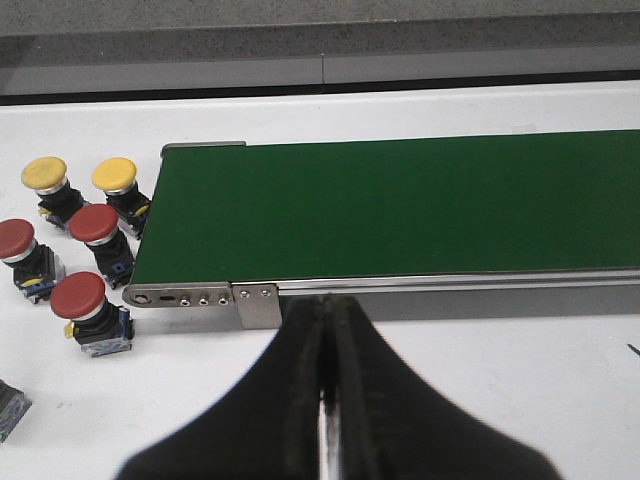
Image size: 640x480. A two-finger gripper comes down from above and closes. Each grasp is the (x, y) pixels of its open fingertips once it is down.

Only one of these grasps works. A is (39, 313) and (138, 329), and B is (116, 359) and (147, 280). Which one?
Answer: A

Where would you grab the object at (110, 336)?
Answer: [[55, 337], [126, 286]]

